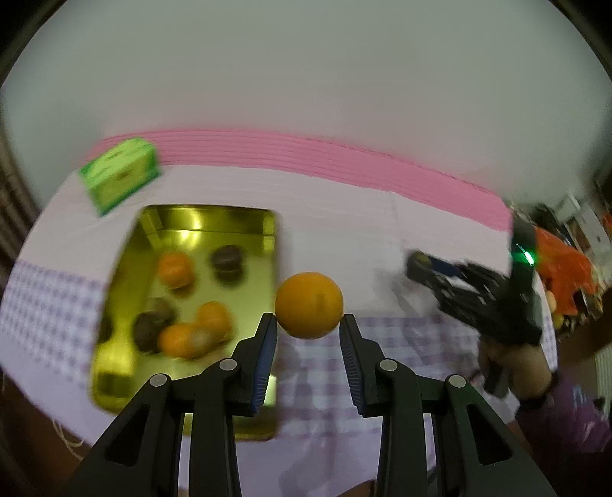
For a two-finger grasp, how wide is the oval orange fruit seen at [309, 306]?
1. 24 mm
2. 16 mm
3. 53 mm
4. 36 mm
4. 36 mm
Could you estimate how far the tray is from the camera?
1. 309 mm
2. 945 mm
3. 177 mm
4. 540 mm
1. 309 mm
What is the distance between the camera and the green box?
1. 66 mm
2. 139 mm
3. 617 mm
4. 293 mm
4. 293 mm
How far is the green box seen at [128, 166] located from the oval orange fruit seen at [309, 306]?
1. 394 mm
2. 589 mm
1. 394 mm
